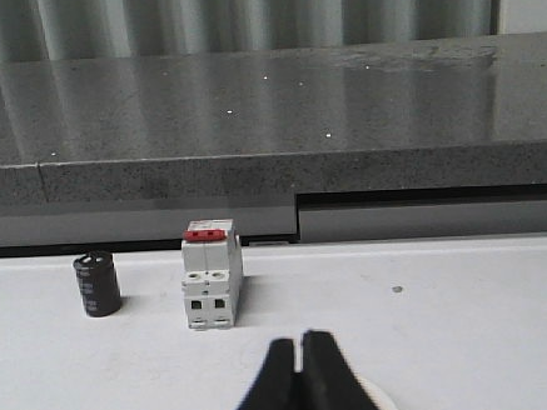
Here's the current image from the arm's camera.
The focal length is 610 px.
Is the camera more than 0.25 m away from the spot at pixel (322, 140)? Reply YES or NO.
YES.

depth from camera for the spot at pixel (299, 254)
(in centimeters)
57.5

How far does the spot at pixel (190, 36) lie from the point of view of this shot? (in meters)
1.045

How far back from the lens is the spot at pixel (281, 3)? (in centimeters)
102.5

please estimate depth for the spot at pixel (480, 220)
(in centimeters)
57.6

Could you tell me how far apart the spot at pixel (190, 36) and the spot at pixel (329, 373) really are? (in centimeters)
100.9

